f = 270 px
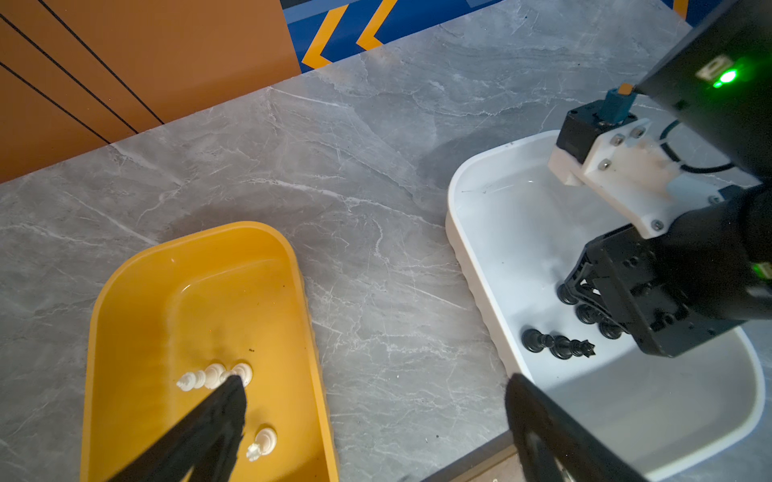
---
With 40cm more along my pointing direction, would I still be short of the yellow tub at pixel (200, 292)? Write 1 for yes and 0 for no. 0
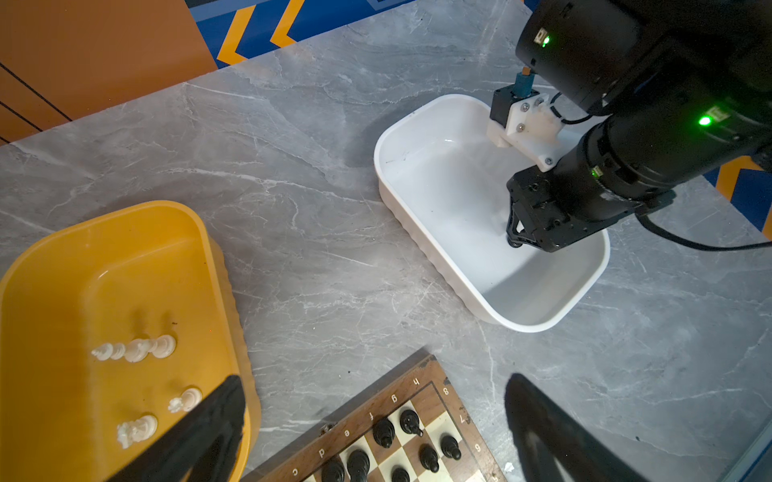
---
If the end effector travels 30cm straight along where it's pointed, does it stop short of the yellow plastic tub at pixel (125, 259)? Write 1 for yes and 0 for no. 0
